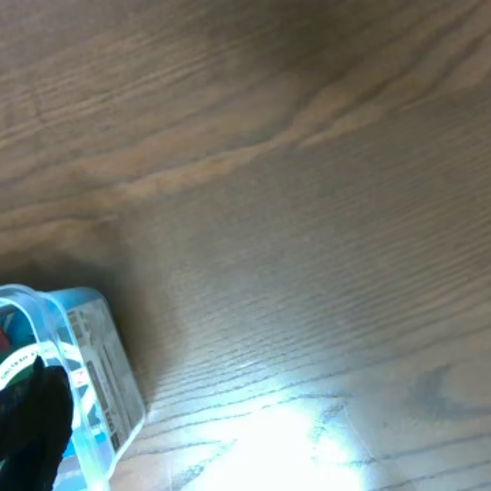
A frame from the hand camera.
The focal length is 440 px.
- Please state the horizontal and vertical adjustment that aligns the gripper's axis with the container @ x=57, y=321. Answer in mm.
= left by 133, down by 74
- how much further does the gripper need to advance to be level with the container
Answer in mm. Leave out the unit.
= 138
